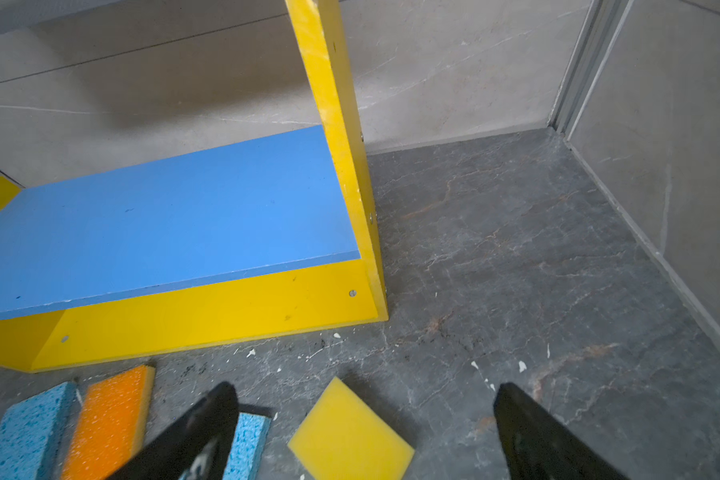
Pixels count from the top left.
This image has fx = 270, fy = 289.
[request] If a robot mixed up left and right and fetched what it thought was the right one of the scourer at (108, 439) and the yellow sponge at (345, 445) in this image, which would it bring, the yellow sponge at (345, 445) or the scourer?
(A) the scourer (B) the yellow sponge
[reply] (A) the scourer
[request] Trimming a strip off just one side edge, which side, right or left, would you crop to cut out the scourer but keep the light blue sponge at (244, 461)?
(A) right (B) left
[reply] (B) left
